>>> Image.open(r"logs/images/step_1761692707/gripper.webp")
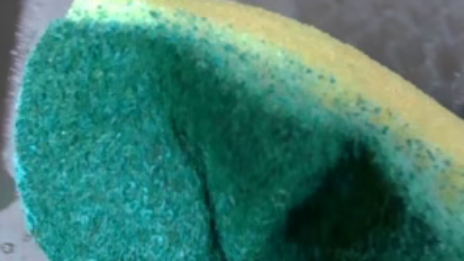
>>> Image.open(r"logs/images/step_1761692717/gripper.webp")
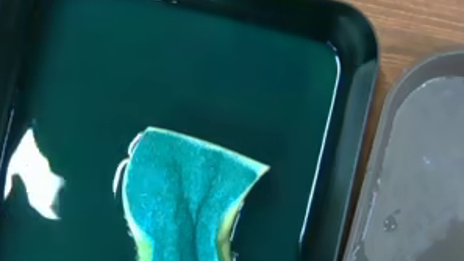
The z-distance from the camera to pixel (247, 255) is 278 mm.
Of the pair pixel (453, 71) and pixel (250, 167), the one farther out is pixel (453, 71).
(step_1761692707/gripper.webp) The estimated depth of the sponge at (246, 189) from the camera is 76 mm.
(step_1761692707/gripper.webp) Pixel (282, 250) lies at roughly 75 mm from the camera.
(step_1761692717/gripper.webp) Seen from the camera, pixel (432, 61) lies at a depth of 292 mm.
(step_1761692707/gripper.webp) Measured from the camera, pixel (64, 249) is 77 mm away.
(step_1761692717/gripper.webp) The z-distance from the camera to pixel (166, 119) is 281 mm.
